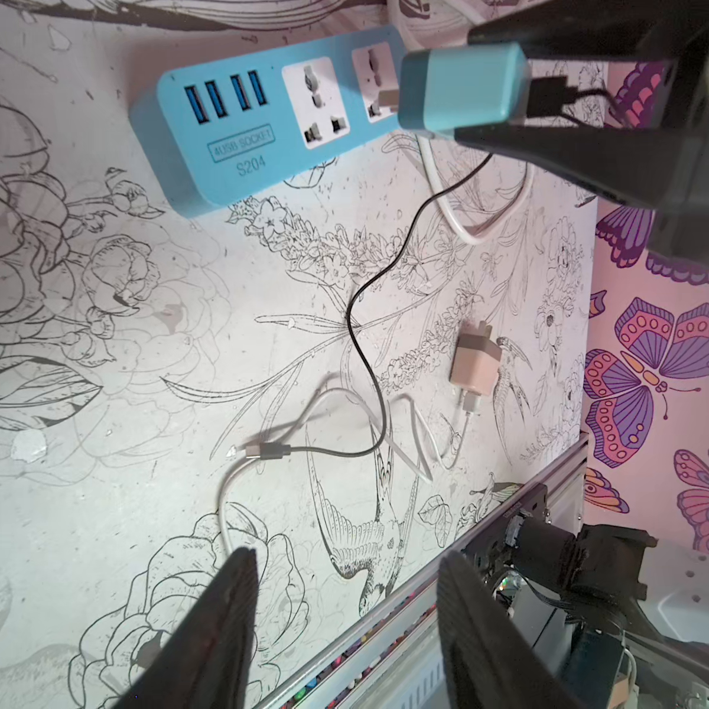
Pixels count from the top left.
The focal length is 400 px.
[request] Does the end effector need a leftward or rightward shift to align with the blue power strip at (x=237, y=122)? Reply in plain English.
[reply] That's left.
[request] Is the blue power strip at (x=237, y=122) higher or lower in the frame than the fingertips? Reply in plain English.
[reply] In the frame, the blue power strip at (x=237, y=122) appears higher than the fingertips.
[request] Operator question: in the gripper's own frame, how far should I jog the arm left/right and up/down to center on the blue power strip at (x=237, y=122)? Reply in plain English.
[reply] Shift 48 mm left and 92 mm up.
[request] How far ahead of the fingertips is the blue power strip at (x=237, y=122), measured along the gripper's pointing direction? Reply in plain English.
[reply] 128 mm.
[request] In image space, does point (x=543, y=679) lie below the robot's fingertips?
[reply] Yes.
